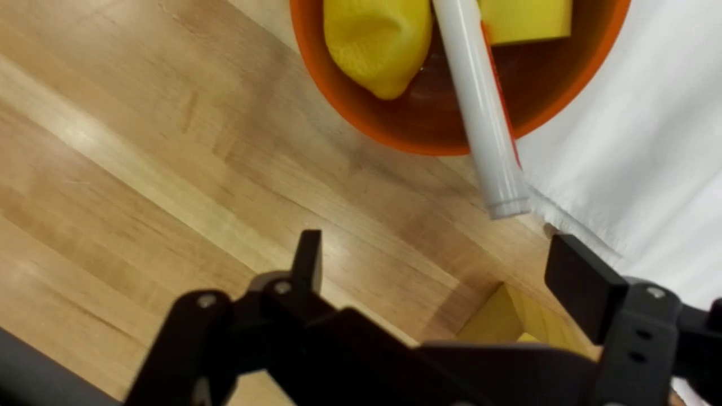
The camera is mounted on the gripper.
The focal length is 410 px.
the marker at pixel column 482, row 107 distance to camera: 15.4 cm
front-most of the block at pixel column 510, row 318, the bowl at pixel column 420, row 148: The bowl
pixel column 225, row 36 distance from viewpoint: 22.6 cm
